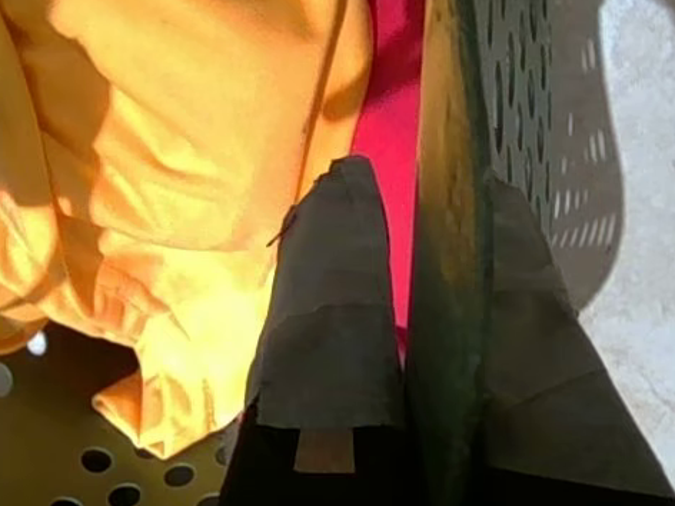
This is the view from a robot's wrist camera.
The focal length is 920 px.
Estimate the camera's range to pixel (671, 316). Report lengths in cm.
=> approximately 44.4 cm
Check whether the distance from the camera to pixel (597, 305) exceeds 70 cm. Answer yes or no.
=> no
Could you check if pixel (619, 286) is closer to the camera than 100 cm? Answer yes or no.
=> yes
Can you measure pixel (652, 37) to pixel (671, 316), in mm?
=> approximately 136 mm
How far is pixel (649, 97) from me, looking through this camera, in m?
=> approximately 0.400 m
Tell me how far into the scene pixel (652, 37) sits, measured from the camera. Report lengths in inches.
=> approximately 15.4 in
